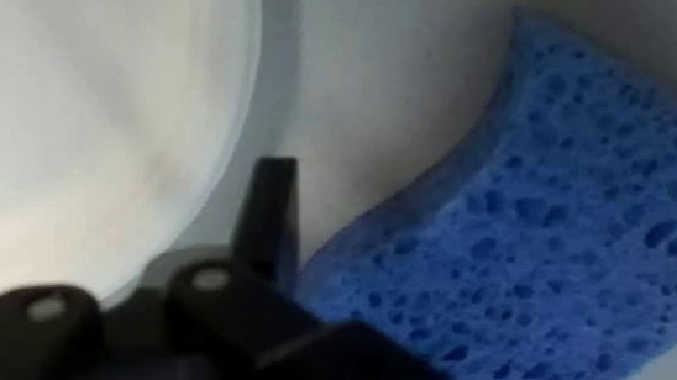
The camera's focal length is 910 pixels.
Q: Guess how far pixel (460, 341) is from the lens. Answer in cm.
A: About 19.6 cm.
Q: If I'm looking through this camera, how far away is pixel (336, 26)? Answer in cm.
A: About 18.9 cm.
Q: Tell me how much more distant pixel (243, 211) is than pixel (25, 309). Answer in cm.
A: About 2.9 cm.
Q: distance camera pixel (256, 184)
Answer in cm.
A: About 14.6 cm.
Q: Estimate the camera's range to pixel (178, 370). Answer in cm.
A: About 11.6 cm.
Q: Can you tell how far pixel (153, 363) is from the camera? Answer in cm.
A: About 11.5 cm.
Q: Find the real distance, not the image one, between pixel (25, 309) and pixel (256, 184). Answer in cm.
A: About 4.7 cm.
